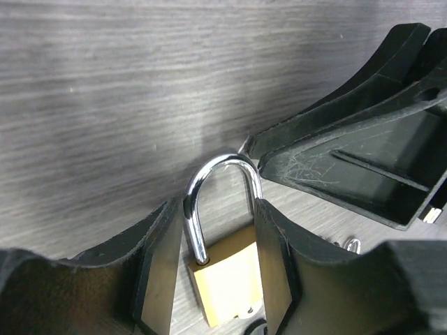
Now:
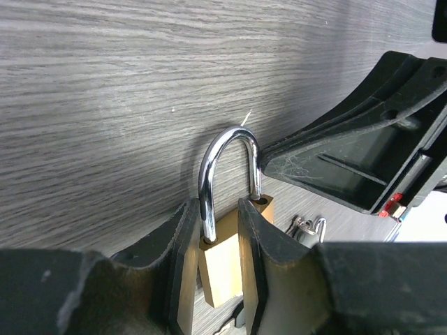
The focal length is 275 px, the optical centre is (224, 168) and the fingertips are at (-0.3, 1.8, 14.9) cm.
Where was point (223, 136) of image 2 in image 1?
[215, 159]
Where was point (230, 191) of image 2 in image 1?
[230, 216]
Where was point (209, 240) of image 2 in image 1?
[200, 261]
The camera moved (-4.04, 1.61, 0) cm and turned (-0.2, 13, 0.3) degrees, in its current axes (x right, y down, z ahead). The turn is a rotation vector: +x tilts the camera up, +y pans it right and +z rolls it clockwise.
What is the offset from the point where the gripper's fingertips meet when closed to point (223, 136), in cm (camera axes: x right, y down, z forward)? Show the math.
Same point in image 1: (215, 159)
Lens distortion: small
Corrected for the turn = (215, 159) rotated by (0.2, -13, -0.3) degrees = (151, 158)
Parallax in x = 151 - 223 = -72 px
Pixels from centre = 151 - 224 = -73 px
Depth = (focal length * move right - pixels from centre * move ahead) / parallax = (275 * (-4.04) - (-73) * 0) / (-72) = (-1111 - 0) / (-72) = -1111 / (-72) = 15.4 cm
Right of the camera = (x - centre x) * depth / focal length = (223 - 224) * 15.4 / 275 = -0.1 cm
Down from the camera = (y - centre y) * depth / focal length = (136 - 168) * 15.4 / 275 = -1.8 cm
From the fingertips = (right, down, depth) - fingertips = (-0.1, -1.8, 15.4) - (-0.3, 1.8, 14.9) = (0.2, -3.6, 0.5) cm
Between the fingers? no
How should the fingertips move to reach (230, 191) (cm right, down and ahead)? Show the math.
Same point in image 1: (230, 216)
Lens distortion: small
Corrected for the turn = (230, 216) rotated by (0.2, -13, -0.3) degrees = (167, 216)
Parallax in x = 167 - 230 = -63 px
Pixels from centre = 167 - 224 = -57 px
Depth = (focal length * move right - pixels from centre * move ahead) / parallax = (275 * (-4.04) - (-57) * 0) / (-63) = (-1111 - 0) / (-63) = -1111 / (-63) = 17.6 cm
Right of the camera = (x - centre x) * depth / focal length = (230 - 224) * 17.6 / 275 = 0.4 cm
Down from the camera = (y - centre y) * depth / focal length = (191 - 168) * 17.6 / 275 = 1.5 cm
From the fingertips = (right, down, depth) - fingertips = (0.4, 1.5, 17.6) - (-0.3, 1.8, 14.9) = (0.7, -0.3, 2.7) cm
Between the fingers? no
